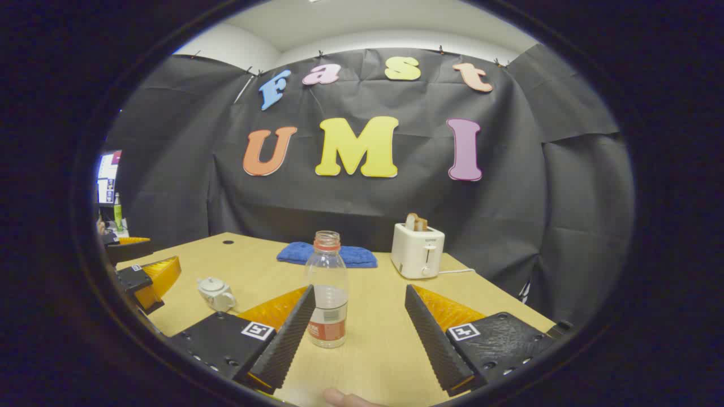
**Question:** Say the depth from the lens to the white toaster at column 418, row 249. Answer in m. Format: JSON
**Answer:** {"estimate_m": 0.478}

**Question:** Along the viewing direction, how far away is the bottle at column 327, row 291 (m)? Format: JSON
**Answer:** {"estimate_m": 0.185}

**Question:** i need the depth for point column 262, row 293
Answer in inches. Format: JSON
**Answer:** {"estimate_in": 13.7}

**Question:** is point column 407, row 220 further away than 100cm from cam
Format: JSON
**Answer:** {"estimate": false}

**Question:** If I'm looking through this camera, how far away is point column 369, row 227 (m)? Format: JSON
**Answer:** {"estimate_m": 0.715}

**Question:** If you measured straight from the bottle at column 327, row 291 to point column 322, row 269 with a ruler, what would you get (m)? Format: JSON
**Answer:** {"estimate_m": 0.032}

